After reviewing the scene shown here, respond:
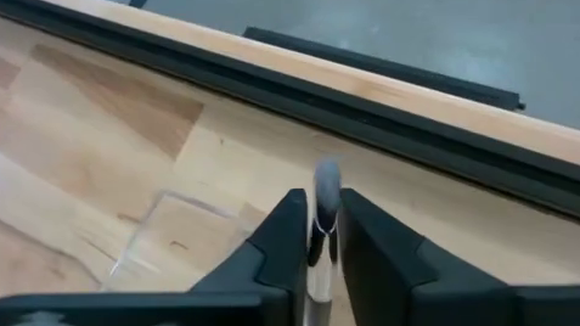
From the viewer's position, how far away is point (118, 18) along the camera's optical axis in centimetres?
26.9

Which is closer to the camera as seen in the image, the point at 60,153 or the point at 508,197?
the point at 508,197

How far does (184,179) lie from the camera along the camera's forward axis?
236mm

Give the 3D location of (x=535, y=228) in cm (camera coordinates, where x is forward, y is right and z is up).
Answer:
(17.8, 11.1, -2.9)

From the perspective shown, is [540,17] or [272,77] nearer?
[272,77]

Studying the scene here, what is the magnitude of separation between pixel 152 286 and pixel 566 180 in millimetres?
211

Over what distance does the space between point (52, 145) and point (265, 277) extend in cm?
26.8

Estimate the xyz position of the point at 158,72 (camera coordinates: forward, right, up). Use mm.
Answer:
(265, -89, 62)

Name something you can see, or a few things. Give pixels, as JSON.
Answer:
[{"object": "slim stick", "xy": [325, 196]}]

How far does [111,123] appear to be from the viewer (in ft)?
0.866

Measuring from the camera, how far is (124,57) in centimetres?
27.6

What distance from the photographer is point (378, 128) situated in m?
0.198

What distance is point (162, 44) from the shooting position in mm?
249

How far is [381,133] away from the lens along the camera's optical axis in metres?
0.198

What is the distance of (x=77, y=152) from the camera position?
0.265m

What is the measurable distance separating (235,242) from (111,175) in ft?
0.322

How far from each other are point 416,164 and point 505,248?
0.179 ft
